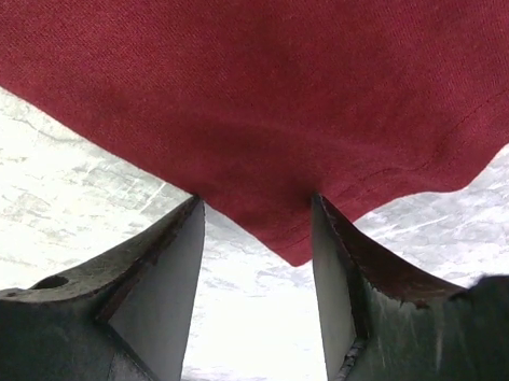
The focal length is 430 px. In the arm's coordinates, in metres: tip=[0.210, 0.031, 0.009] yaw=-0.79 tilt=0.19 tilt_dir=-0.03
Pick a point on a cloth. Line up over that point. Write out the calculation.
Cloth: pixel (267, 52)
Spot straight below the gripper: (255, 201)
Offset right in the image ~ 0.005 m
Offset up in the image ~ 0.057 m
Image right, in the arm's axes = (cos(yaw), sin(yaw)) = (cos(-0.79), sin(-0.79)) = (0.704, -0.710)
Image up, in the arm's axes = (-sin(yaw), cos(yaw)) = (0.710, 0.704)
Move = offset right * image right + offset up * image up = 0.005 * (0.704, -0.710) + 0.057 * (0.710, 0.704) = (0.044, 0.037) m
Goal = tip + move = (0.210, 0.031) + (0.044, 0.037) = (0.254, 0.068) m
Length of the move = sqrt(0.044**2 + 0.037**2) = 0.057 m
Lined up before moving (within 0.02 m)? 0.057 >= 0.02, so no
